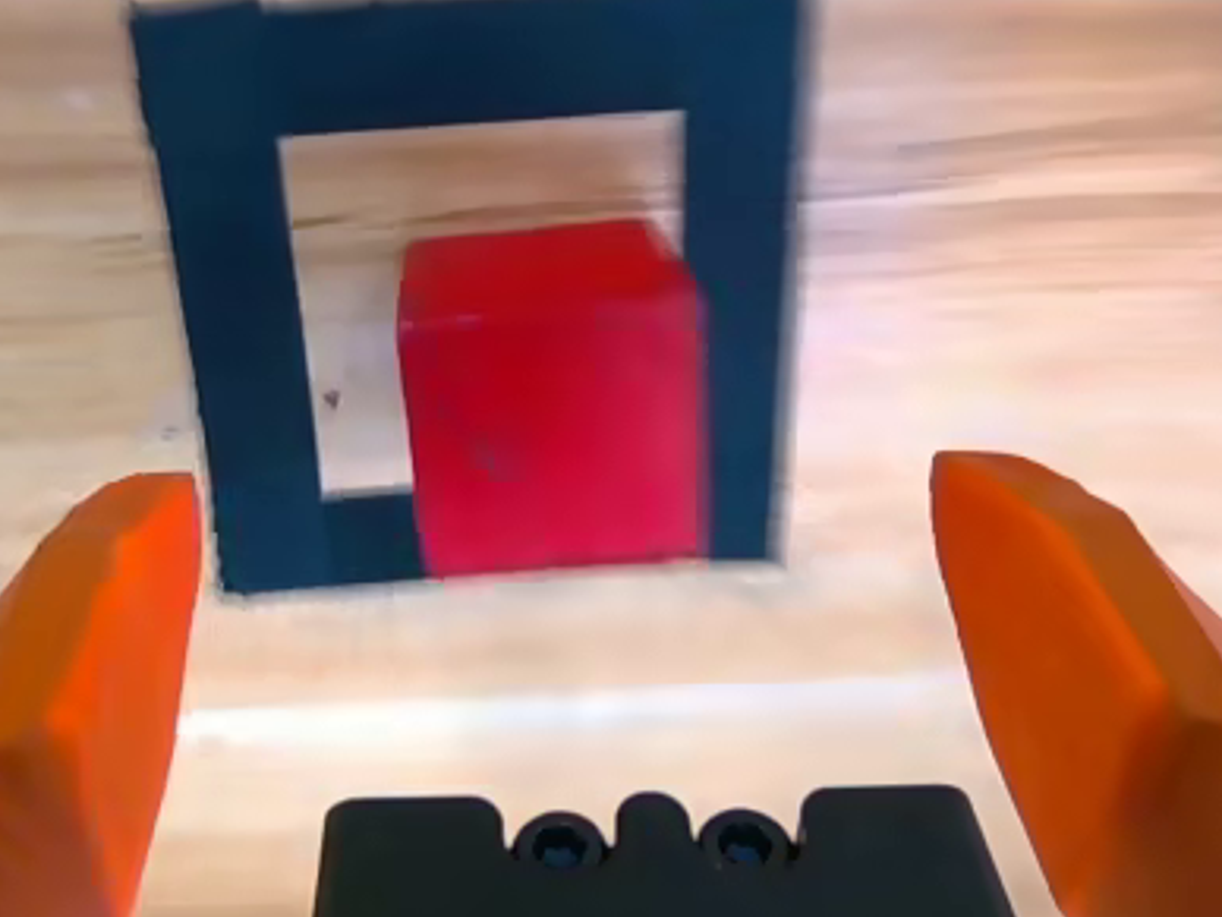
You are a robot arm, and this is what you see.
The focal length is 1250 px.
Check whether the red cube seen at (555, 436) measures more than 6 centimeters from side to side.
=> no
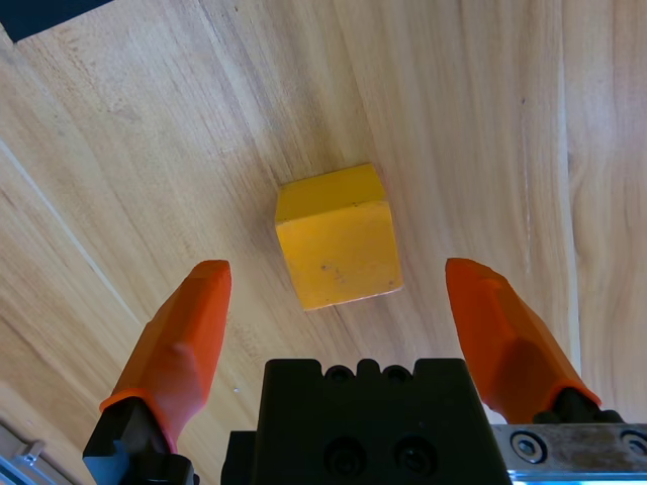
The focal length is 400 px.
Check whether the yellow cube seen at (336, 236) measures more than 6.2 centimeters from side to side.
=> no
